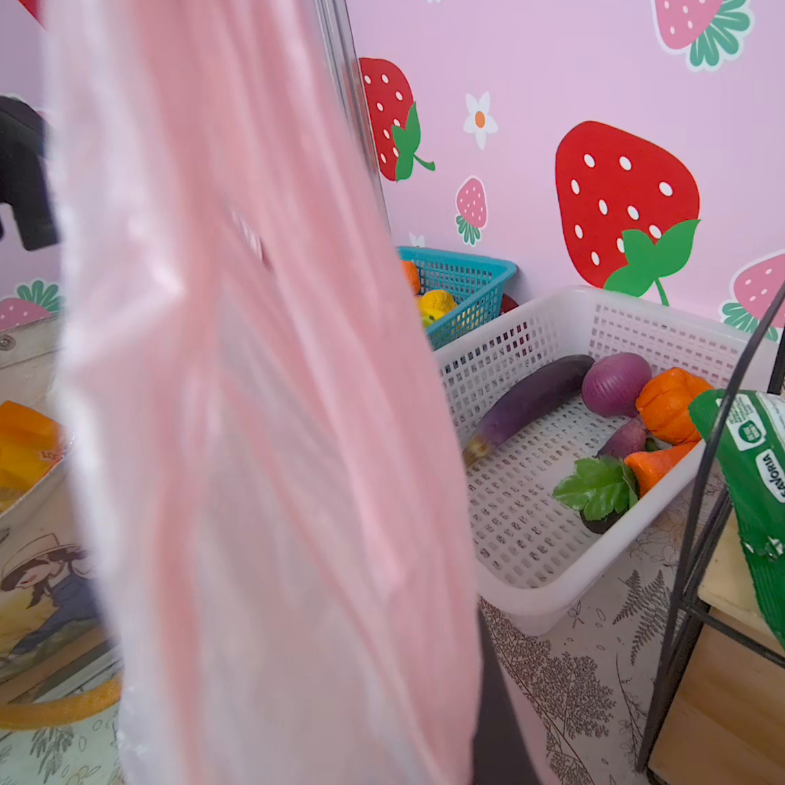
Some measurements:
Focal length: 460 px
To get the carrot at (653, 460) closer to the gripper, should someone slide it left or right in the camera image?

left

If someone wants to set a spoon beside the eggplant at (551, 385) on the same side as the gripper, which side, right or left, in the camera's view should they use?

left

For the onion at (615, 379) to come late in a sideways sweep across the picture, which side should the sweep start on, right or left?

left

